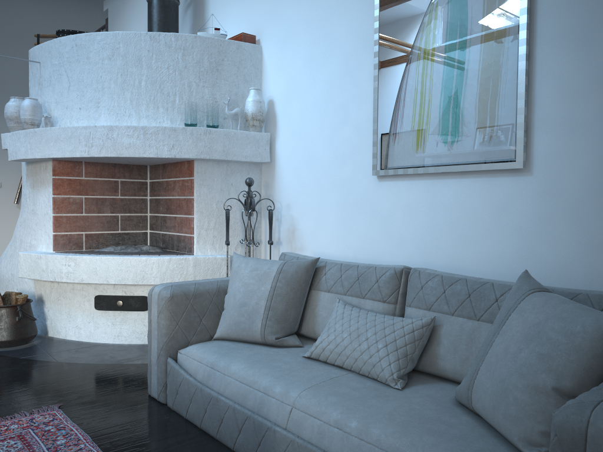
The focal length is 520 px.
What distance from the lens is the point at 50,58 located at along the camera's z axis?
406cm

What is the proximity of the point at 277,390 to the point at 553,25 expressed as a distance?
205 cm

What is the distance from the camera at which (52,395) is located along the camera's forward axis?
9.22 feet

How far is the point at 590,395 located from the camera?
1.21 metres

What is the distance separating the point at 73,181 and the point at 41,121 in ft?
1.69

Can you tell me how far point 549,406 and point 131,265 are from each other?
3.00m

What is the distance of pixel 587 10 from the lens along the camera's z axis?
7.53 feet

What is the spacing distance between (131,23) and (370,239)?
13.1 feet

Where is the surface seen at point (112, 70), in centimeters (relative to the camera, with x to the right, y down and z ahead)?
(-140, -115, 385)

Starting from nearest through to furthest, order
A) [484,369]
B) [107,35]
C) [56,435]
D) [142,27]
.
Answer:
[484,369] < [56,435] < [107,35] < [142,27]

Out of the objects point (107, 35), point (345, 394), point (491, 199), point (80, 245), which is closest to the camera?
point (345, 394)

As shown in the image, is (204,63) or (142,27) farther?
(142,27)

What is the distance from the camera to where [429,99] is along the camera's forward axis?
2901 mm

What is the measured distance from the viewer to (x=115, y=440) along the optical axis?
2.29 metres

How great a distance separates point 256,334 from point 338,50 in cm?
200

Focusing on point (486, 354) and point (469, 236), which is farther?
point (469, 236)

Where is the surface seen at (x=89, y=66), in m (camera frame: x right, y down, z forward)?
(-1.58, -1.19, 3.89)

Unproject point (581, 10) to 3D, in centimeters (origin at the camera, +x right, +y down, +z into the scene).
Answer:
(124, -96, 232)

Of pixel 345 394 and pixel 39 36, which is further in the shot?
pixel 39 36

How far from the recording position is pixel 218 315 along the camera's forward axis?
2836 millimetres

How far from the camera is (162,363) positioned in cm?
269

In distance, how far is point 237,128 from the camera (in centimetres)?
395

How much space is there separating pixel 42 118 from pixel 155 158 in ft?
3.09
